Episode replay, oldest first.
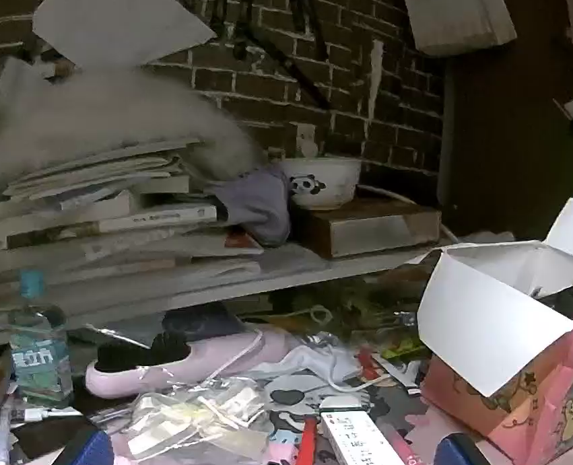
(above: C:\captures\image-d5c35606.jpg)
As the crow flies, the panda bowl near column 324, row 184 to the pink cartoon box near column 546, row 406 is 337 mm.
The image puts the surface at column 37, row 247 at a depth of 371 mm.
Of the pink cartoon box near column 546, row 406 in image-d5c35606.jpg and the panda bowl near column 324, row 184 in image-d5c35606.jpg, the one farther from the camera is the panda bowl.
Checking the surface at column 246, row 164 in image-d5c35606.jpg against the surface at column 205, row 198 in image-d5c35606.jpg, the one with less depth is the surface at column 205, row 198 in image-d5c35606.jpg.
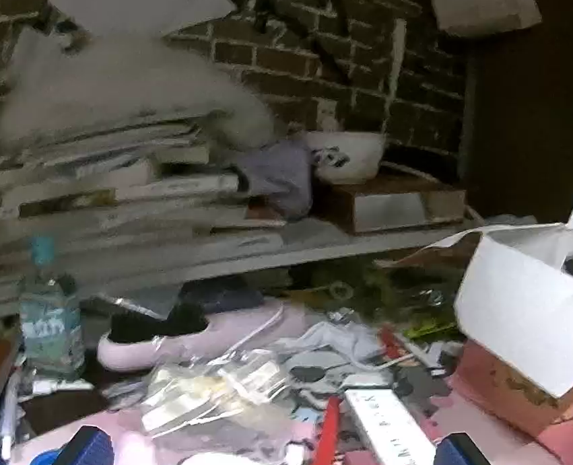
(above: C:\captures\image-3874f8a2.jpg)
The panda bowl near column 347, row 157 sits 469 mm from the camera.
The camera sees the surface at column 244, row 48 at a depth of 689 mm.
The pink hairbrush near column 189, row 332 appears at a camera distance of 324 mm.
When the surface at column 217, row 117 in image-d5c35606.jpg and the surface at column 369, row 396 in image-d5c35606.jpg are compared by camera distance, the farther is the surface at column 217, row 117 in image-d5c35606.jpg.
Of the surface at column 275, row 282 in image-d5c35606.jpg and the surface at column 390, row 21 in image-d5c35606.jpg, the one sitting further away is the surface at column 390, row 21 in image-d5c35606.jpg.
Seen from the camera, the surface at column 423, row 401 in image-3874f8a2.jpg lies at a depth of 302 mm.
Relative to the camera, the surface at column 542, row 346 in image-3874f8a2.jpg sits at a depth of 208 mm.
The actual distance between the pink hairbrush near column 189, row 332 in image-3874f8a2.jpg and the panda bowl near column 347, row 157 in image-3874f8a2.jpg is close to 267 mm.
